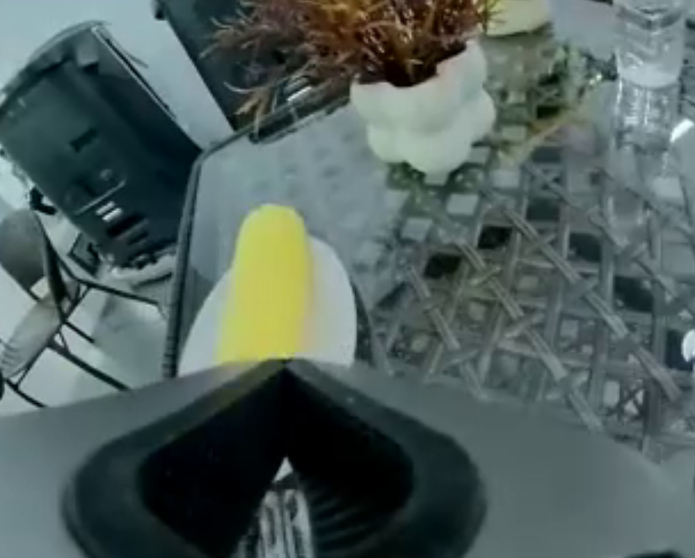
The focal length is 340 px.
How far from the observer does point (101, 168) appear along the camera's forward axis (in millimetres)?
1032

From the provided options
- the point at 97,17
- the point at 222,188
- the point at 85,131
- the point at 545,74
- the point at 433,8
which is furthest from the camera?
the point at 97,17

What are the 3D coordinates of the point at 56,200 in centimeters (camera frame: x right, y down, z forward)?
(-117.4, -26.8, 107.8)

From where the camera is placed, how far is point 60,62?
74.8 cm

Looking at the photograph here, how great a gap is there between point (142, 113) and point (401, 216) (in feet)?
4.259

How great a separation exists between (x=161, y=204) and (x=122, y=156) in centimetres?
24.8

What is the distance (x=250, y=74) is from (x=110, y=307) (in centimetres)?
124.0

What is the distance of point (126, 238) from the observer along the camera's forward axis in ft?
4.197

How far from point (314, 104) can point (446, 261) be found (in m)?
0.326

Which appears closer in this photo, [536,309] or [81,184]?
[536,309]

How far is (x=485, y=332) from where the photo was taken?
204mm

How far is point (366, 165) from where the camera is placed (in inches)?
12.72

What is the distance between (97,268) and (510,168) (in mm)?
1924

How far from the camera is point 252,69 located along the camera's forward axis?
3.207 feet

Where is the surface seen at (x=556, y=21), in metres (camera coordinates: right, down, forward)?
(0.284, -0.308, 0.338)

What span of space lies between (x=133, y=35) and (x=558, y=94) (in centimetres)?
175.2

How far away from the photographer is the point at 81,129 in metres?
0.910

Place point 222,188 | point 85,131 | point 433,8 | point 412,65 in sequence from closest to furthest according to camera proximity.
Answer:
point 433,8 < point 412,65 < point 222,188 < point 85,131

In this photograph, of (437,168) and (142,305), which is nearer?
(437,168)

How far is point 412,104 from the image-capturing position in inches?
8.43

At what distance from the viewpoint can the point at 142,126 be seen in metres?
1.084

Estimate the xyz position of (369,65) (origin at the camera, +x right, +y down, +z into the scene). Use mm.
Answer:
(18, -139, 200)

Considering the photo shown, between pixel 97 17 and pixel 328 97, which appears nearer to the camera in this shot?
pixel 328 97
